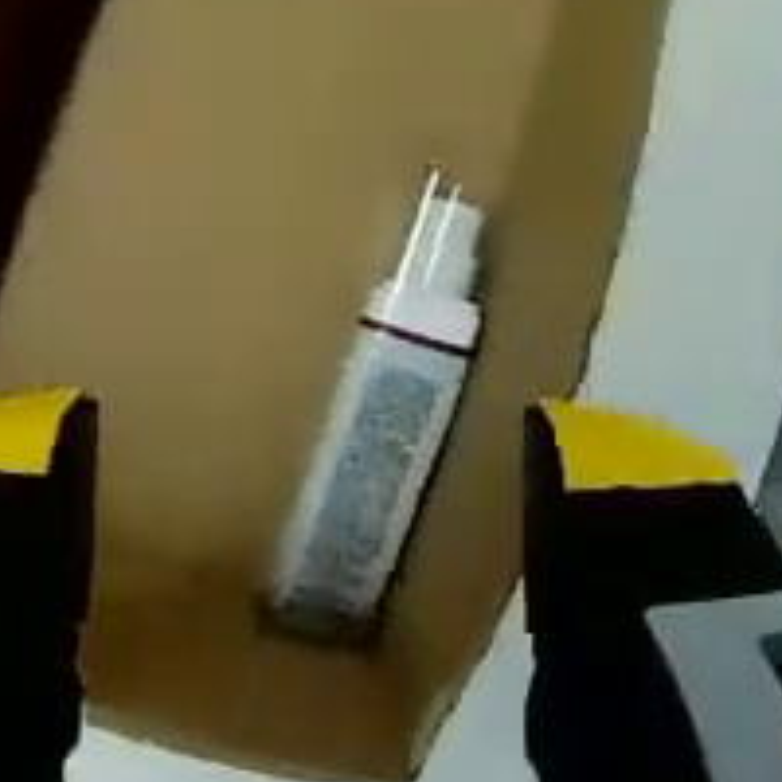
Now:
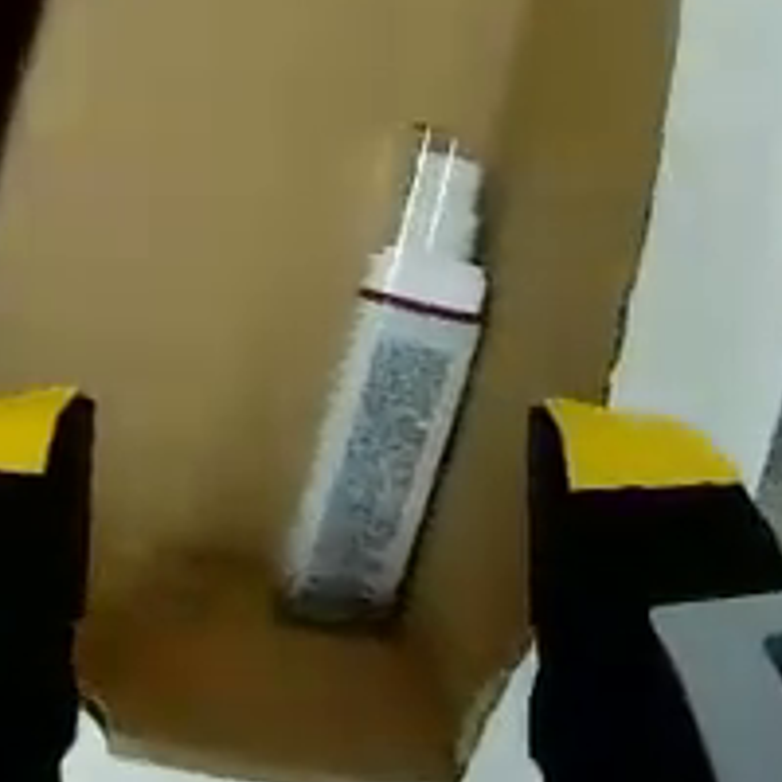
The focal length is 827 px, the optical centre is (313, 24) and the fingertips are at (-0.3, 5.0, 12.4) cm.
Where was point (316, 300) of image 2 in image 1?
[320, 329]
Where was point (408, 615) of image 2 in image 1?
[386, 631]
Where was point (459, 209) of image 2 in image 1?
[458, 250]
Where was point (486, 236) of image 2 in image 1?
[483, 277]
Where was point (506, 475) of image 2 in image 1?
[493, 486]
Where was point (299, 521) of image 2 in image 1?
[288, 535]
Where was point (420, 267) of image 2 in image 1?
[416, 301]
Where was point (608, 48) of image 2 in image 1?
[595, 101]
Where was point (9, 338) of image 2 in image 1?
[31, 342]
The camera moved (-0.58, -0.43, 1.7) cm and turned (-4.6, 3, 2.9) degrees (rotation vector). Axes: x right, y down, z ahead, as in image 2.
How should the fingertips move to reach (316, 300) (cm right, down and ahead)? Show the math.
Same point in image 1: (320, 329)
Lens distortion: too large to triangulate
Depth ≈ 19.7 cm
Right of the camera ≈ 0.1 cm
Down from the camera ≈ 6.8 cm
From the fingertips = (right, down, depth) − fingertips = (0.1, 6.8, 19.7) − (-0.3, 5.0, 12.4) = (0.4, 1.8, 7.3) cm
Would the fingertips close on that exact spot? no
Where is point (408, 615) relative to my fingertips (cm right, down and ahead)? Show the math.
Same point in image 1: (386, 631)
Lens distortion: large, but it has little effect on this depth
Corrected for the turn = (386, 631) rotated by (4.6, -3, -2.9) degrees = (367, 529)
Disparity in y = 529 − 615 = -86 px
Pixels from centre = 529 − 24 = 505 px
Depth = (focal length × move down − pixels from centre × move ahead) / disparity = (827 × (-0.43) − 505 × 1.7) / (-86) = (-355.61 − 858.5) / (-86) = -1214.11 / (-86) = 14.1 cm
Right of the camera ≈ 2.0 cm
Down from the camera ≈ 12.5 cm
From the fingertips = (right, down, depth) − fingertips = (2.0, 12.5, 14.1) − (-0.3, 5.0, 12.4) = (2.3, 7.5, 1.7) cm
Would the fingertips close on that exact spot? no
